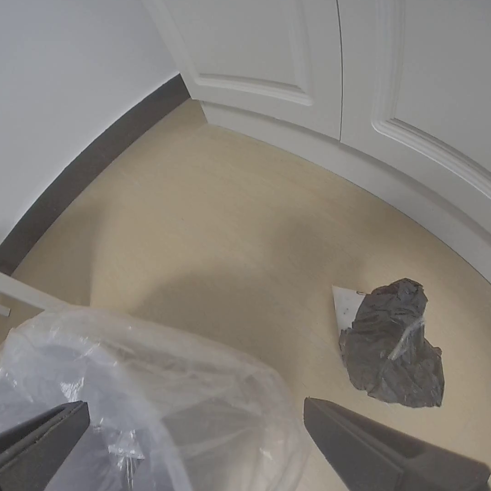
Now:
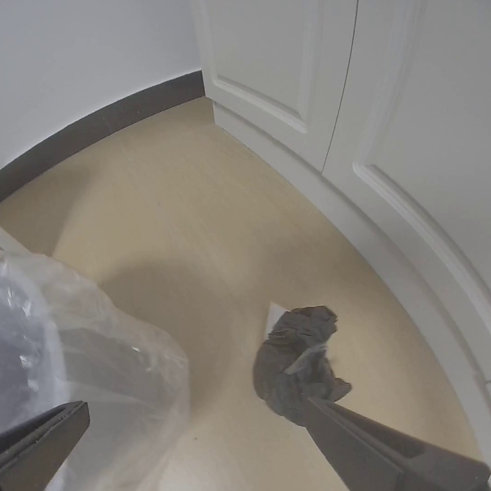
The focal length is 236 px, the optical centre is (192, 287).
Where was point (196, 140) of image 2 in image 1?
[197, 144]
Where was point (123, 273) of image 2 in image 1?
[169, 298]
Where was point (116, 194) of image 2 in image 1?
[135, 220]
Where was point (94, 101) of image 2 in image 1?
[83, 137]
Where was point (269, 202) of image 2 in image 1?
[293, 185]
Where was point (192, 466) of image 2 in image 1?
[297, 475]
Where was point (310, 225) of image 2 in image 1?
[342, 196]
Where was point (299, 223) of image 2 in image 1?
[331, 198]
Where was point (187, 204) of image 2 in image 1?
[212, 210]
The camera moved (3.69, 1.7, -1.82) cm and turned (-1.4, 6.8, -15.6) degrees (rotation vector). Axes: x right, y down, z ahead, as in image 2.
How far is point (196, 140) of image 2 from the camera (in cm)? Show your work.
In image 1: (197, 144)
Lens distortion: too large to triangulate
Depth ~ 56.4 cm
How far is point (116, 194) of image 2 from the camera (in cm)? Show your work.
In image 1: (135, 220)
Lens distortion: too large to triangulate
Depth ~ 52.2 cm
